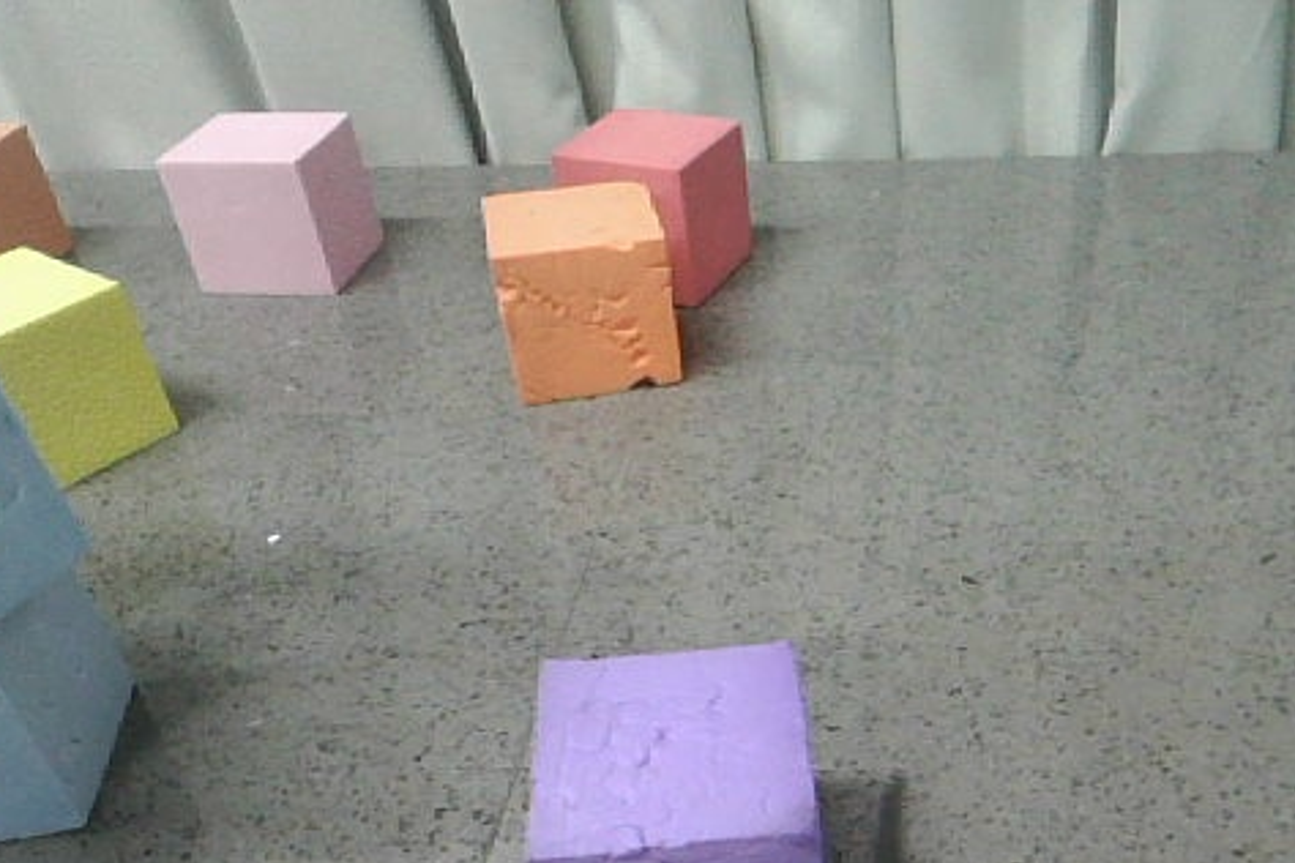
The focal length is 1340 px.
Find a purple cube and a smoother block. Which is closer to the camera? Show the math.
Purple cube: pixel (676, 798), depth ≈ 27.4 cm
Smoother block: pixel (687, 157), depth ≈ 54.8 cm
Depths: 27.4 < 54.8
Closer: purple cube
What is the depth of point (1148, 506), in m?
0.450
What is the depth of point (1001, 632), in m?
0.403
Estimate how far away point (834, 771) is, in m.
0.360
